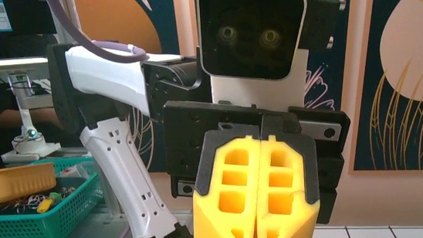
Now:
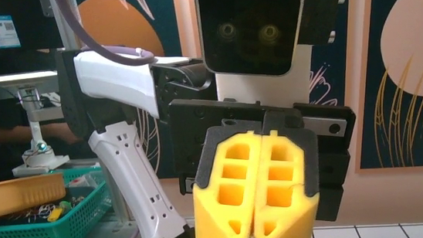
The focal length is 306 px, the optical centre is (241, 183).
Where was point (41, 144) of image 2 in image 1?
[31, 131]
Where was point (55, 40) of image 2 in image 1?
[48, 25]
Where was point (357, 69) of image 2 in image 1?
[355, 70]
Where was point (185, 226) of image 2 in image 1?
[176, 224]
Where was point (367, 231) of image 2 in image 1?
[357, 232]
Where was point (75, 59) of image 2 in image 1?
[66, 53]
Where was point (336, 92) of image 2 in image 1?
[333, 93]
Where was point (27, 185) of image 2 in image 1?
[16, 174]
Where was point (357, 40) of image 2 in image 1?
[357, 41]
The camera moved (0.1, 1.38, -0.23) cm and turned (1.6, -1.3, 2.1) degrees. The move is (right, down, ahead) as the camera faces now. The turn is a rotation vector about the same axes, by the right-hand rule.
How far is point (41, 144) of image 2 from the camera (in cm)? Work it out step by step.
In image 1: (31, 131)
Lens distortion: small
With the camera's turn undone = (31, 131) rotated by (-1.6, 1.3, -2.1) degrees = (40, 148)
Shift in y = 148 − 144 = 4 px, too small to triangulate
Depth by eye ≈ 123.7 cm
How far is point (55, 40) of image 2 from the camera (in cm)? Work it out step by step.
In image 1: (48, 25)
Lens distortion: small
With the camera's turn undone = (48, 25) rotated by (-1.6, 1.3, -2.1) degrees = (55, 45)
Shift in y = 45 − 40 = 5 px, too small to triangulate
Depth by eye ≈ 76.4 cm
